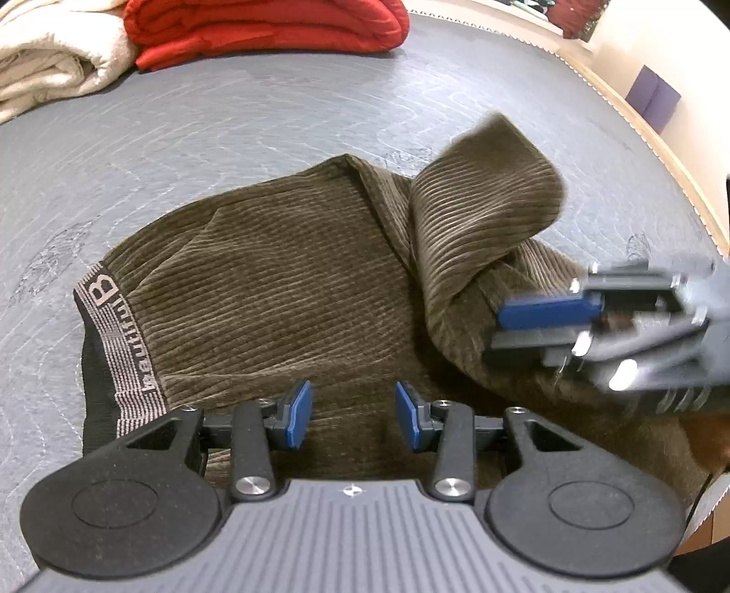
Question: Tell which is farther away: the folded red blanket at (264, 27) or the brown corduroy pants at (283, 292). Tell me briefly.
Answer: The folded red blanket is further.

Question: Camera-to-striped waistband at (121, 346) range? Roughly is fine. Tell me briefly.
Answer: It's roughly 8 in from the lens.

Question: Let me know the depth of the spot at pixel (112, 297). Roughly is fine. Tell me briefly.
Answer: About 9 in.

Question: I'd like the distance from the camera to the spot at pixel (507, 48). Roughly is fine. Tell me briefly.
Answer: Estimated at 32 in.

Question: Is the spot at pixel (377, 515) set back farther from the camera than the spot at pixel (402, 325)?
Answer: no

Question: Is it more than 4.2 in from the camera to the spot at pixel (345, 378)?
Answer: yes

